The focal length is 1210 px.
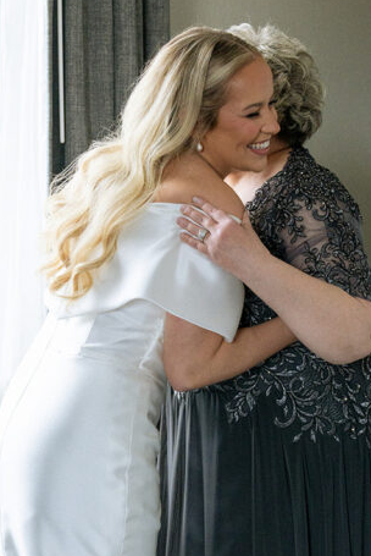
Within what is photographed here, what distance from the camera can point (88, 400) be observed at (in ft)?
7.03

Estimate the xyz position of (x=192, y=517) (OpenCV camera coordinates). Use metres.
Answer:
(0.01, 0.45, 2.28)

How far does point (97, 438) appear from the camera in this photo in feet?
7.01

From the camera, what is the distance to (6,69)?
3.03m

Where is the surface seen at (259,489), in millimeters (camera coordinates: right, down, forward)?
(136, 391, 2220)

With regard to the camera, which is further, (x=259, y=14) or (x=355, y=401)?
(x=259, y=14)

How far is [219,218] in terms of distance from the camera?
208cm

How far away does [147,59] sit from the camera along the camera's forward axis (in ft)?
10.6

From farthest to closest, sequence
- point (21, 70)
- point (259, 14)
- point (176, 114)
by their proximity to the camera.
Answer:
point (259, 14)
point (21, 70)
point (176, 114)

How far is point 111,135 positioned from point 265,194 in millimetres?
597

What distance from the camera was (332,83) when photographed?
428 centimetres

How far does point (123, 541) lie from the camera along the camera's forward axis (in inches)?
83.9

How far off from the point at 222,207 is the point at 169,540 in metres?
0.67

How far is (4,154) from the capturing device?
305 centimetres

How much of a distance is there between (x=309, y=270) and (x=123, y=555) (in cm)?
61

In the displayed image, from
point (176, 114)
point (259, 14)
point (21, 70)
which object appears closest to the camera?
point (176, 114)

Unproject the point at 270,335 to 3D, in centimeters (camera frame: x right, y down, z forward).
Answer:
(15, 10, 219)

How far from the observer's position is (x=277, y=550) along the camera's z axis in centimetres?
223

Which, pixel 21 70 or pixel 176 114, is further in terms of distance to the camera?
pixel 21 70

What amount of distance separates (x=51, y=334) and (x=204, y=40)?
596mm

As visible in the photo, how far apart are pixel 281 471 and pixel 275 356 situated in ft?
0.70

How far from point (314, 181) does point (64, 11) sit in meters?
1.03
